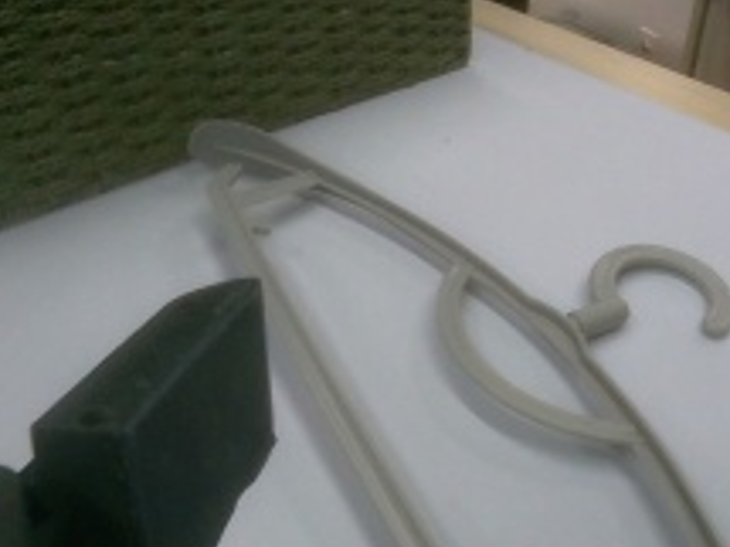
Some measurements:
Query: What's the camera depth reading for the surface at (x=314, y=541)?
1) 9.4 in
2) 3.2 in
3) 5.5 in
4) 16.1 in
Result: 1) 9.4 in
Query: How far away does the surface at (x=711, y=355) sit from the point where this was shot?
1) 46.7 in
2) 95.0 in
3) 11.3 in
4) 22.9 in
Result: 3) 11.3 in
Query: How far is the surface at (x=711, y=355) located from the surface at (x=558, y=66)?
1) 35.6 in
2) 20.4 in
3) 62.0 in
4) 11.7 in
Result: 4) 11.7 in
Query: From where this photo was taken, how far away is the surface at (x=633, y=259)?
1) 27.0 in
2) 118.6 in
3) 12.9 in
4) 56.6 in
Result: 3) 12.9 in
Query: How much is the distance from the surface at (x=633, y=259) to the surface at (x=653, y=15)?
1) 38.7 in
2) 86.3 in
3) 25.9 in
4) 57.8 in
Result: 2) 86.3 in
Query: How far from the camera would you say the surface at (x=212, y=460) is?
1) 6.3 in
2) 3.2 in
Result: 2) 3.2 in
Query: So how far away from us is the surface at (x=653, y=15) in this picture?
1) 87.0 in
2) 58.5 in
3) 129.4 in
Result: 1) 87.0 in
